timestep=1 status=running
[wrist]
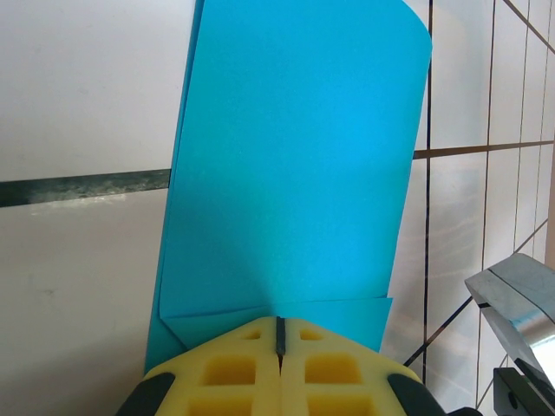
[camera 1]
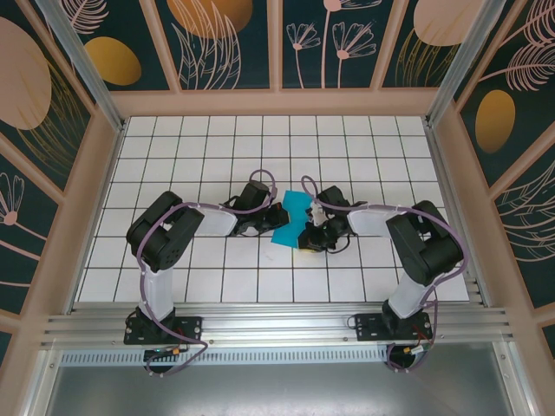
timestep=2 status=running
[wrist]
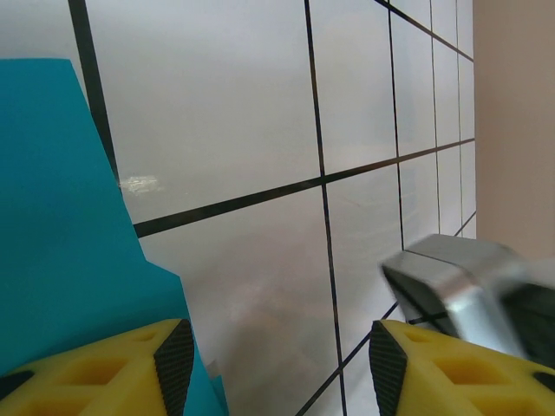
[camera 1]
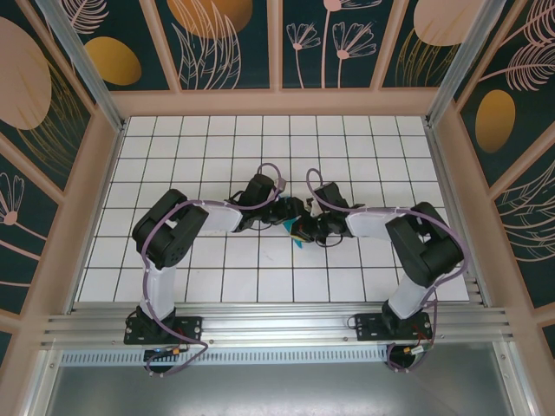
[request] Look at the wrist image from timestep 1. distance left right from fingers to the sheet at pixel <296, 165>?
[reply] 0.004 metres to the right.
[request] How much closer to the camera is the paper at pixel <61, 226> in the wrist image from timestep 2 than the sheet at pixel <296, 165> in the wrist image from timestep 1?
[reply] 0.020 metres.
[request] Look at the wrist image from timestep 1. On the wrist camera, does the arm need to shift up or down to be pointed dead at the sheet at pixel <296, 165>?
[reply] Up.
